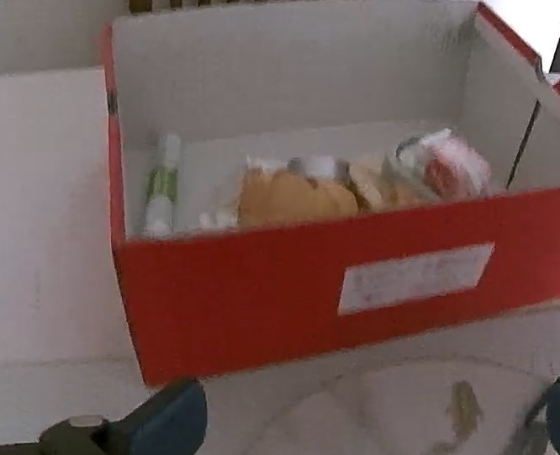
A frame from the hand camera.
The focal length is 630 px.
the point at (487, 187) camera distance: 36.0 centimeters
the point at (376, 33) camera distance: 44.5 centimeters
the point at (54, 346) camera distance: 33.9 centimeters
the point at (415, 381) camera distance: 33.2 centimeters
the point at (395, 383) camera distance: 33.0 centimeters
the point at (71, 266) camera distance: 38.2 centimeters
